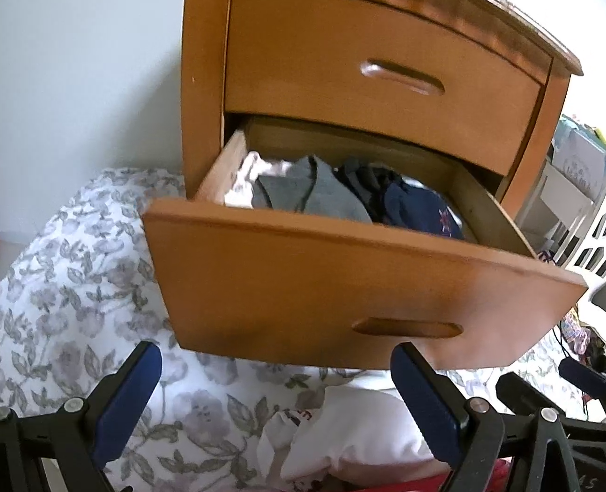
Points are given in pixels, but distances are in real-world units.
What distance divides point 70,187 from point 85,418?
1.017 metres

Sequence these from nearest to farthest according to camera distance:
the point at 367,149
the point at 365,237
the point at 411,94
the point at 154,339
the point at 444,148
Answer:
1. the point at 365,237
2. the point at 411,94
3. the point at 444,148
4. the point at 154,339
5. the point at 367,149

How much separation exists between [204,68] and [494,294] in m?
0.332

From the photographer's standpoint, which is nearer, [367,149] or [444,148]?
[444,148]

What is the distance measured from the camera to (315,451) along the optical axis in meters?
0.210

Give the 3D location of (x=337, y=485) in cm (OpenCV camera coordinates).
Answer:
(4.9, 27.4, 24.6)

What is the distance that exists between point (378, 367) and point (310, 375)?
0.153 meters

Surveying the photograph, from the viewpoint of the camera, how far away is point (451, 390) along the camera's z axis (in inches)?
3.09

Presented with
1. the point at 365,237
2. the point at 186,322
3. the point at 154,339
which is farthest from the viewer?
the point at 154,339

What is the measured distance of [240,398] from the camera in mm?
331

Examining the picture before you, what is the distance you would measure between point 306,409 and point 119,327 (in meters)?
0.291

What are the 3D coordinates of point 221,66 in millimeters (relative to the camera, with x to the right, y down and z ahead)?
(-78, -187, 246)

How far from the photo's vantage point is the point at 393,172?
343 millimetres

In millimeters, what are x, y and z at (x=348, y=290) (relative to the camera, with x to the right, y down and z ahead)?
(28, 27, 175)

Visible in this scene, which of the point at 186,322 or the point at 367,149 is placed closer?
the point at 186,322

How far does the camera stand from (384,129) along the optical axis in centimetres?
29.8

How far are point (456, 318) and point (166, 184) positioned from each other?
0.666m

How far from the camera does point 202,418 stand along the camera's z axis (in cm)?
29.8

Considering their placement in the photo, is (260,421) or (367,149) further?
(367,149)

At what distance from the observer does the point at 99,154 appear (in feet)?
2.180

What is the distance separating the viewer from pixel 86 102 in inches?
21.85

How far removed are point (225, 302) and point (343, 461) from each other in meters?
0.175

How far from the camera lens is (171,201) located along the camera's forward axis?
0.146 metres
